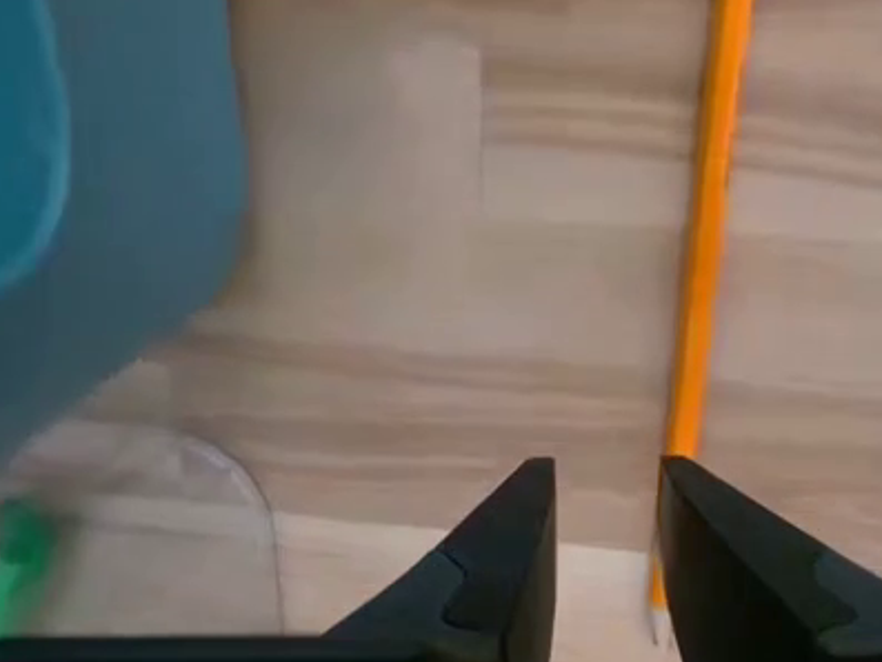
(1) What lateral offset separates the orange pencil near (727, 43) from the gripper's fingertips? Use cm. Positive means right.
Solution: 2.8
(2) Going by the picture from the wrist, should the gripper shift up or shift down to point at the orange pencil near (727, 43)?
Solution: up
